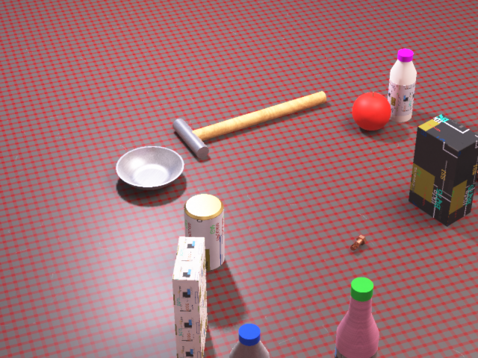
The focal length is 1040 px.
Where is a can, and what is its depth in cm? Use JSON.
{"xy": [207, 226], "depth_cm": 170.0}
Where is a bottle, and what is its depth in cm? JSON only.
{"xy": [402, 86], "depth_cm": 206.6}
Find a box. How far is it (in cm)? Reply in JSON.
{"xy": [190, 297], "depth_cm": 150.8}
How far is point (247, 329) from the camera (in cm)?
142.8
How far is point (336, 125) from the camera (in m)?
2.109
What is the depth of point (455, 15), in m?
2.472
